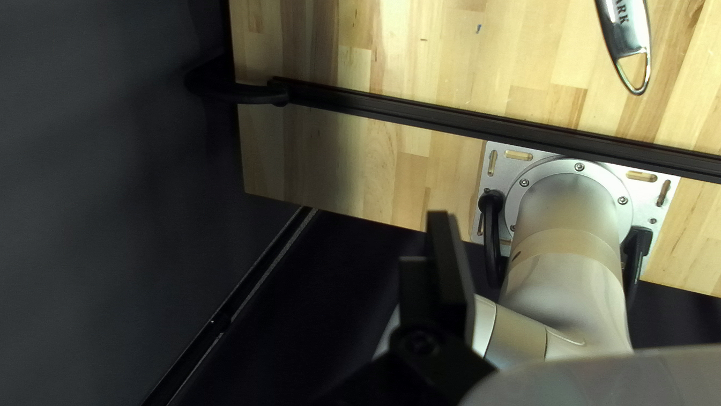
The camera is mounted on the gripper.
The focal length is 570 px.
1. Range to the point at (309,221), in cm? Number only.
111.7
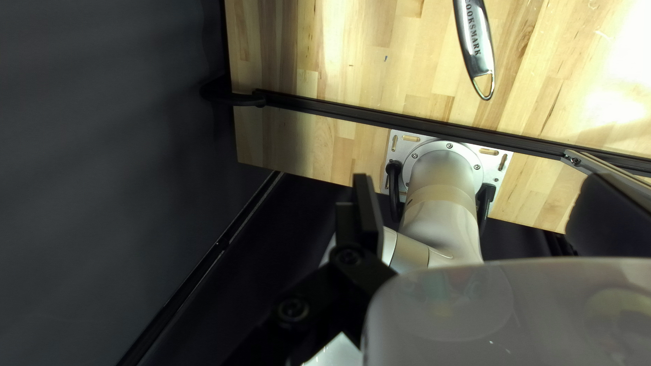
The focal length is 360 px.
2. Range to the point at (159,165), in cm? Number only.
60.0
